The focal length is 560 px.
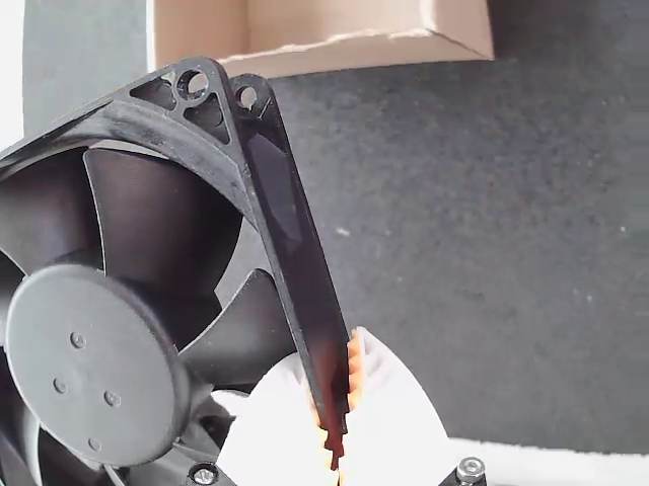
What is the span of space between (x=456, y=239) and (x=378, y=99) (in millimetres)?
95

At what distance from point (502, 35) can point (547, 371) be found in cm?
19.3

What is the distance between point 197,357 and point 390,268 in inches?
8.59

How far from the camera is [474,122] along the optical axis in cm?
29.5

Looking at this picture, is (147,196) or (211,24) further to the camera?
(211,24)

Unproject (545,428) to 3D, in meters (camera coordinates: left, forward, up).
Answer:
(-0.128, 0.300, -0.105)

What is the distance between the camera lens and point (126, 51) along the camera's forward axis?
439mm

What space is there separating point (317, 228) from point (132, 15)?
270mm

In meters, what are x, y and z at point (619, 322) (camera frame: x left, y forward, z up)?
(-0.158, 0.268, -0.037)

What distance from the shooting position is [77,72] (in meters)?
0.485

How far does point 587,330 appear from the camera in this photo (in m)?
0.279

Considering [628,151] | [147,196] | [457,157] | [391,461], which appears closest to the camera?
[391,461]

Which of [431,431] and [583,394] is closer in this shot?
[431,431]

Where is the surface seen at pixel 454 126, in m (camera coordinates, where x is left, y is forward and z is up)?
(-0.069, 0.302, 0.073)

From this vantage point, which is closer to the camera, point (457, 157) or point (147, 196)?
point (147, 196)

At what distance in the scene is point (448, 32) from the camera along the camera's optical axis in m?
0.215

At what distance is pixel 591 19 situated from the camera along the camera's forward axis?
0.806 ft

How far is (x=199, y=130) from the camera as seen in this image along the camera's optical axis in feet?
0.361

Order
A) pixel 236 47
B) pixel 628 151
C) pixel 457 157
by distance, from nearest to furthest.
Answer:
pixel 628 151 → pixel 457 157 → pixel 236 47

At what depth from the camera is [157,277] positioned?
133 millimetres

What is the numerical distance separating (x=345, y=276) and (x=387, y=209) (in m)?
0.054

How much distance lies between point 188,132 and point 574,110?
227mm

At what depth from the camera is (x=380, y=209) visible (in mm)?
336
